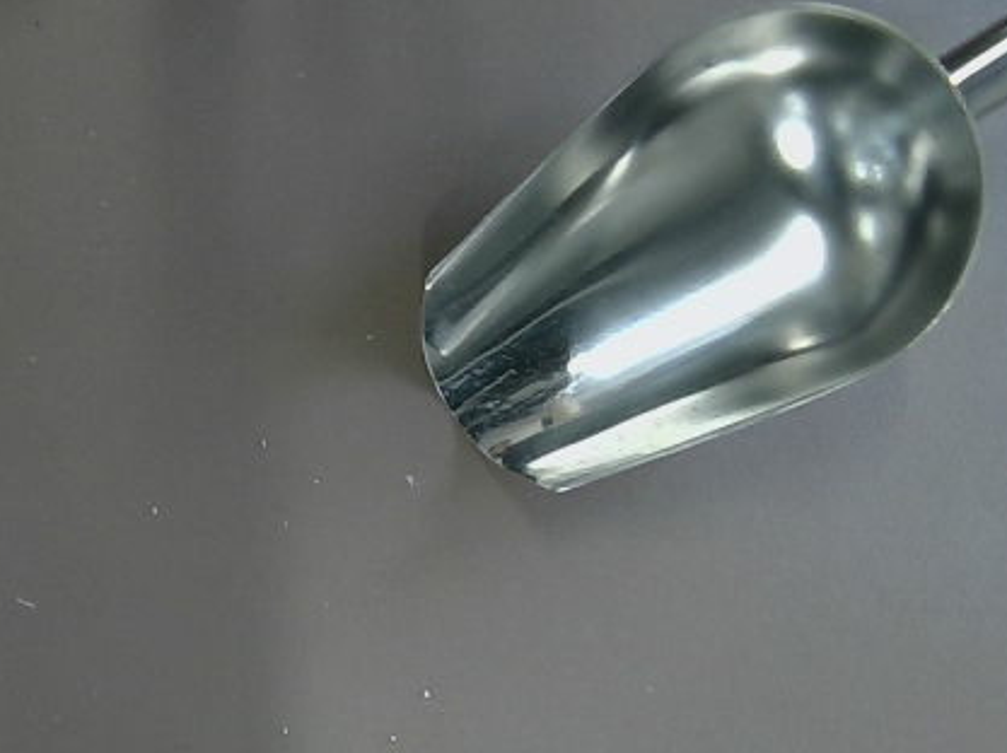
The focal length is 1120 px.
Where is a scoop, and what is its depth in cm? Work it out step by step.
Position in the image: (701, 247)
Edge pixels: (744, 20), (875, 362)
Size in pixels = sqrt((875 - 744)^2 + (362 - 20)^2) = 366 px
True size ≈ 9.4 cm
Depth = focal length * true size / size in pixels = 1120 * 9.4 / 366 = 28.8 cm
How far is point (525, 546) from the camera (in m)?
0.323
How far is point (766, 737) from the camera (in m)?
0.324
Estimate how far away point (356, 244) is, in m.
0.320
